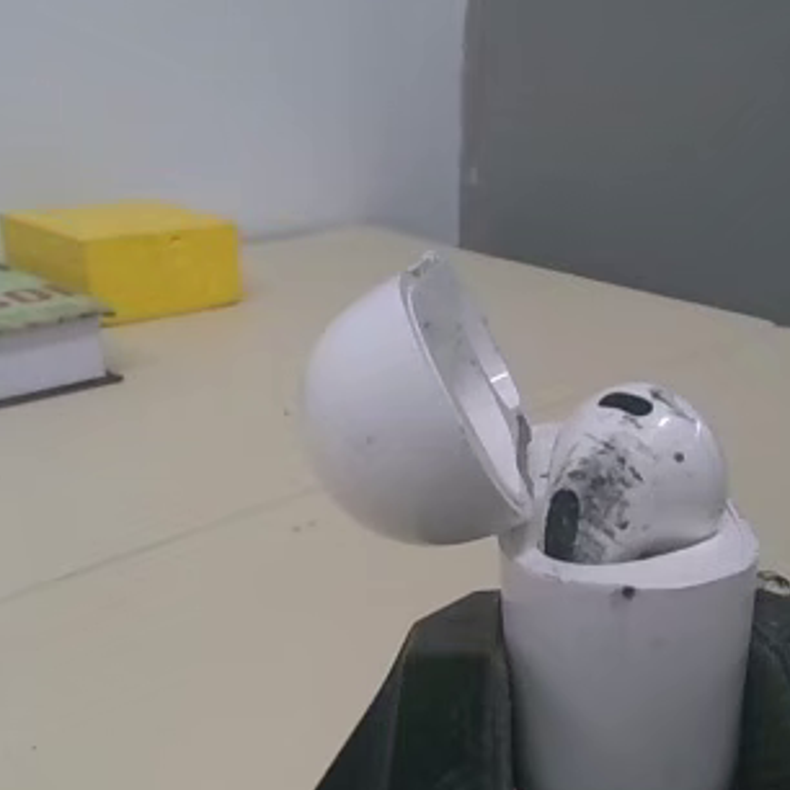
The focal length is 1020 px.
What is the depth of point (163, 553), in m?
0.32
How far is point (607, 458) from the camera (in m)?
0.07
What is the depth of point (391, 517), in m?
0.07
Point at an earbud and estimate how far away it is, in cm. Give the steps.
Pixel: (638, 468)
Opposite edges: (551, 475), (724, 475)
Apparent size = 724 - 551 = 173 px
Actual size ≈ 1.3 cm
Distance from the camera = focal length · actual size / apparent size = 1020 · 1.3 / 173 = 7.7 cm
